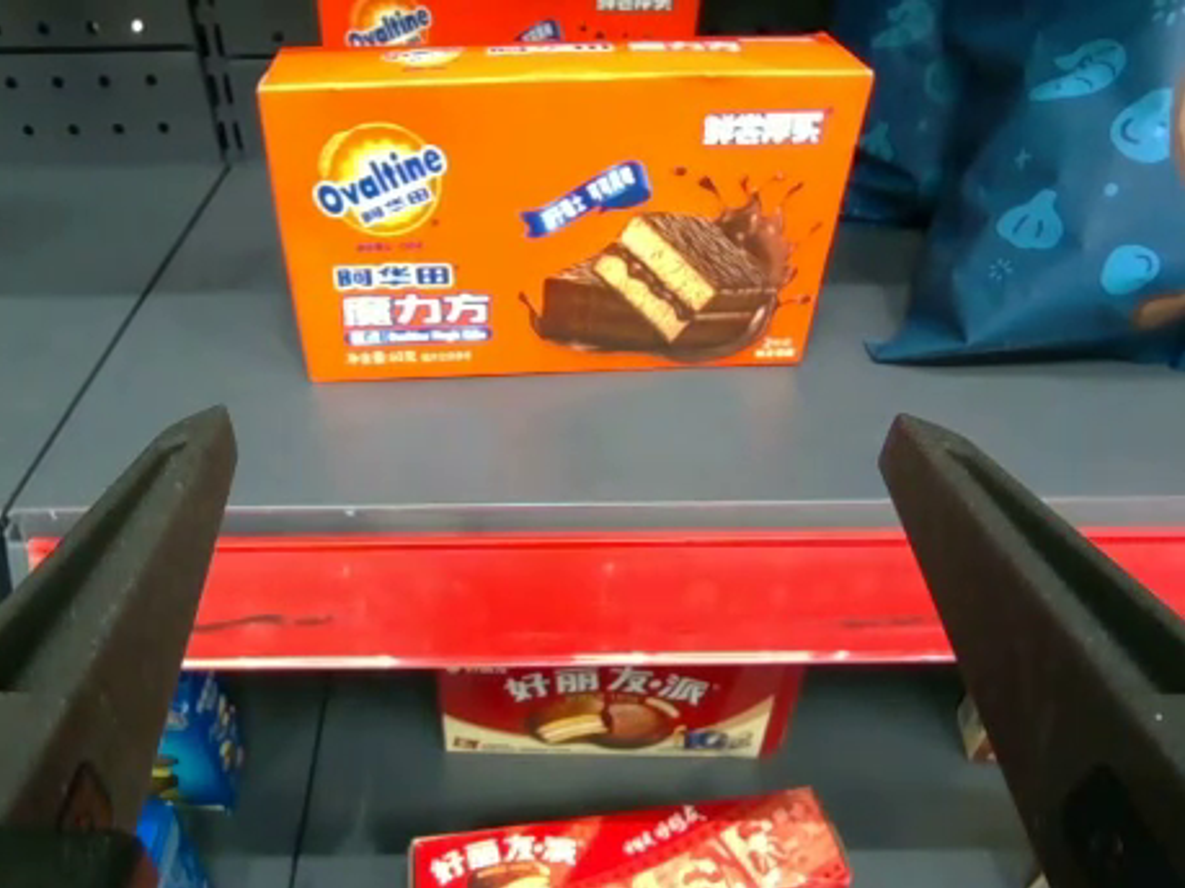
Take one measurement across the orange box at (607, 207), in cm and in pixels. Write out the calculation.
Actual size ≈ 17.9 cm
Endpoints: (277, 215), (839, 203)
Size in the image = √((839 - 277)² + (215 - 203)²) = 562 px
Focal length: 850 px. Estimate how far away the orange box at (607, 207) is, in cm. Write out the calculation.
Depth = focal length · actual size / size in the image = 850 · 17.9 / 562 = 27.1 cm
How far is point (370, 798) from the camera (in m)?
0.626
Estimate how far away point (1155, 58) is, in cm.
25.1
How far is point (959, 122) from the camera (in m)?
0.339
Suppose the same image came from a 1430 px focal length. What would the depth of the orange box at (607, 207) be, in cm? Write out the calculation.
Depth = focal length · actual size / size in the image = 1430 · 17.9 / 562 = 45.5 cm
